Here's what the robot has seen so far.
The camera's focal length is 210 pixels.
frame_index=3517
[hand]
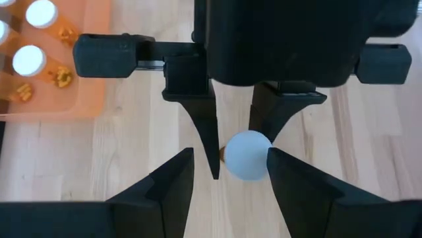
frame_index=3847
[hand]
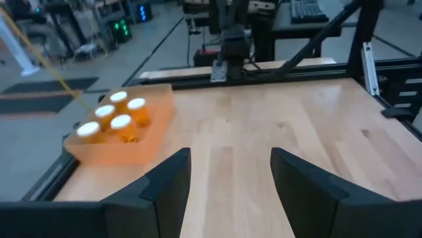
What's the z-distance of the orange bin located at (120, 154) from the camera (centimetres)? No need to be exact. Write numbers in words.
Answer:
Forty-four centimetres.
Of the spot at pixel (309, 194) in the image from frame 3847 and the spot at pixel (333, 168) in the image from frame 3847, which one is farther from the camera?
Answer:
The spot at pixel (333, 168) in the image from frame 3847.
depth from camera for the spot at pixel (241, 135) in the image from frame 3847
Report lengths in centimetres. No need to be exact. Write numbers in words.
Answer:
Fifty centimetres.
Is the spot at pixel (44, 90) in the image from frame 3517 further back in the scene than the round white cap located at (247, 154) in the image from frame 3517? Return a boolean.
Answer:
True
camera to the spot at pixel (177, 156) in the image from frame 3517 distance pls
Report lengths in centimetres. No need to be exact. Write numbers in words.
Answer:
Ten centimetres.
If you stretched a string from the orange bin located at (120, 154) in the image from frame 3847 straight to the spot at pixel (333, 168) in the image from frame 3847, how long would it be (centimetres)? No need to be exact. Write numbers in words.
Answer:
Forty-two centimetres.
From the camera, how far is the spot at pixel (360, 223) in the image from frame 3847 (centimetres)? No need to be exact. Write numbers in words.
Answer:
Five centimetres.
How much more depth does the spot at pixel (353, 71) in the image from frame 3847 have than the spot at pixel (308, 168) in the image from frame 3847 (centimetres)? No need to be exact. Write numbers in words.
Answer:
Fifty-six centimetres.
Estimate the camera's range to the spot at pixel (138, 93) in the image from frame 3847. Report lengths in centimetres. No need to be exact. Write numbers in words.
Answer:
Sixty-three centimetres.
